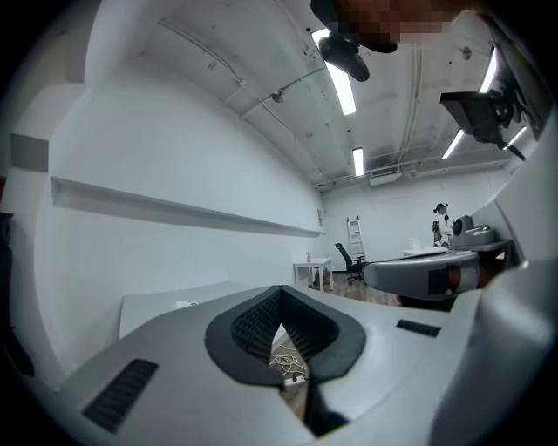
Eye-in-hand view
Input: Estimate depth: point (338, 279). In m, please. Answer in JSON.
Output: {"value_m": 3.476}
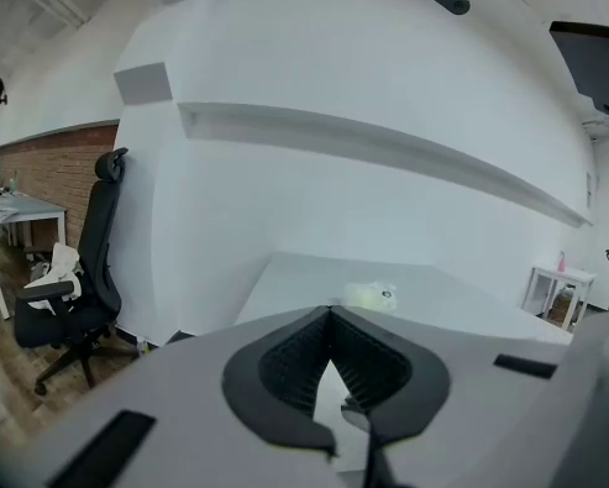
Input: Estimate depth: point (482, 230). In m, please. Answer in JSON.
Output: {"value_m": 1.047}
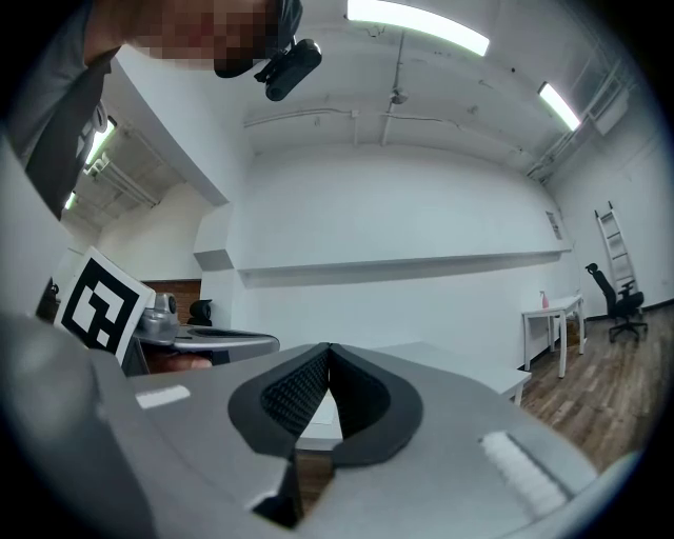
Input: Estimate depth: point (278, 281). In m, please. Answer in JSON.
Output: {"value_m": 1.485}
